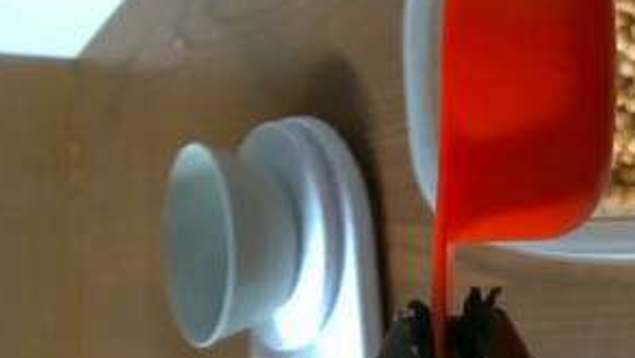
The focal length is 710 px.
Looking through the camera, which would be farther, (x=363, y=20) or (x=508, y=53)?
(x=363, y=20)

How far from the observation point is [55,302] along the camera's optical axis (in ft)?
3.79

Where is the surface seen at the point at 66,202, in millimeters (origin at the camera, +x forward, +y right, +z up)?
(1178, -383, -33)

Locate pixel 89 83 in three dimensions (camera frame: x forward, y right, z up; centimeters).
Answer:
(110.0, -33.0, 14.5)

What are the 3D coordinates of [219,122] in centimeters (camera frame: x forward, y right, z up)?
(63.7, -8.2, 5.1)

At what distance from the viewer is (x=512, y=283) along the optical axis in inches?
12.63

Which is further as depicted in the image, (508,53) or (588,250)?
(588,250)

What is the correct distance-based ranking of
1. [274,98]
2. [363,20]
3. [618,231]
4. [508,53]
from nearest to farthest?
[508,53] → [618,231] → [363,20] → [274,98]

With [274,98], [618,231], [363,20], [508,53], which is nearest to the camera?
[508,53]

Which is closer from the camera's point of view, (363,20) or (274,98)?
(363,20)

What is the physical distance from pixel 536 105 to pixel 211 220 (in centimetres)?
41.1

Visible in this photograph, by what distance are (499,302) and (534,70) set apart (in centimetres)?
25.1

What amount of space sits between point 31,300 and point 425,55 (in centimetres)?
102.1

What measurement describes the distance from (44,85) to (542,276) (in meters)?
1.03

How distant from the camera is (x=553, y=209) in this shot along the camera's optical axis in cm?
9.9

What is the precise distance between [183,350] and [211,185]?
0.999ft

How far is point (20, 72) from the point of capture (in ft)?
3.81

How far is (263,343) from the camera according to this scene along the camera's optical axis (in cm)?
50.7

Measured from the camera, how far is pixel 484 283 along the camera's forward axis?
1.107ft

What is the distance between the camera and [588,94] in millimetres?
97

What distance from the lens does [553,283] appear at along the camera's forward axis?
29.9 centimetres

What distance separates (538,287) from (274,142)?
0.666 feet

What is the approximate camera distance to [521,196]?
0.10m
